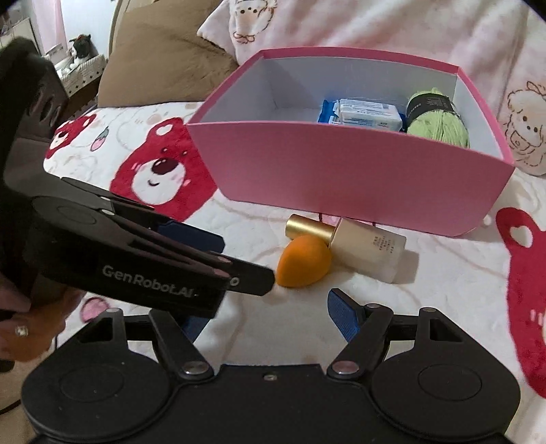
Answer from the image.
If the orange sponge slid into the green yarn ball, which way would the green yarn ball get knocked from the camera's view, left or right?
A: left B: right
B
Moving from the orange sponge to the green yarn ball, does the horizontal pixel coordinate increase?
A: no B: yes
B
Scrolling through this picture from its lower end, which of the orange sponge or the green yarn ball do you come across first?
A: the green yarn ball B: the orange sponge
B
